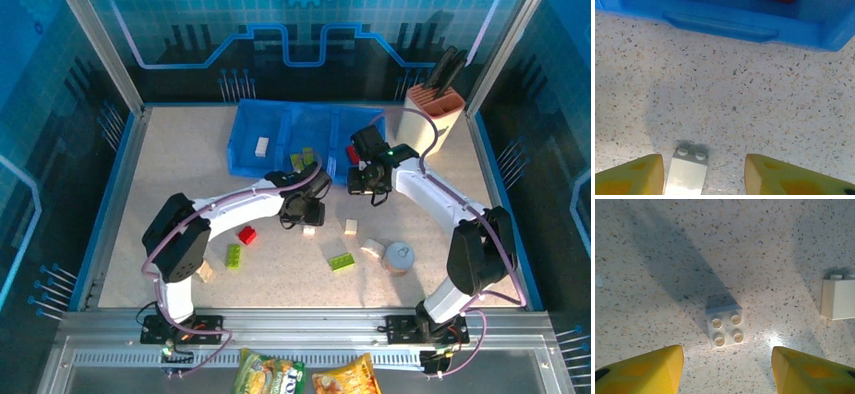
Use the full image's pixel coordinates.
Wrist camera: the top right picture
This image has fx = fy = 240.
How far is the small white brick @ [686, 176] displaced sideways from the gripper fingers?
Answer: 0.014 m left
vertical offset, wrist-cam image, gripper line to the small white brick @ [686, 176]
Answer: 0.091 m down
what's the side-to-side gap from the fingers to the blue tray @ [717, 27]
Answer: 0.010 m right
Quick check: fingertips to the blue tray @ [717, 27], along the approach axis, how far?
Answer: Approx. 0.090 m
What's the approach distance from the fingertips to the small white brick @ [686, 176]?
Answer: Approx. 0.075 m
